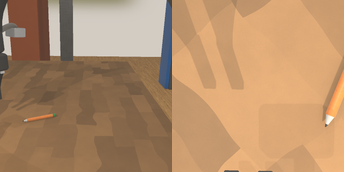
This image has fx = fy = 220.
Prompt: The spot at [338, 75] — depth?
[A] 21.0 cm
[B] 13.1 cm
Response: A

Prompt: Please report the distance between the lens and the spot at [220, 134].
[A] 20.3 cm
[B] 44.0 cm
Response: A

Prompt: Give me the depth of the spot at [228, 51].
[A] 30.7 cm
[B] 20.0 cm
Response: B

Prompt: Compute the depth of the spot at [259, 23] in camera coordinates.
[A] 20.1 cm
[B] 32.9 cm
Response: A

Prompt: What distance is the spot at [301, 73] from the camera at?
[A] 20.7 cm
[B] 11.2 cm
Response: A

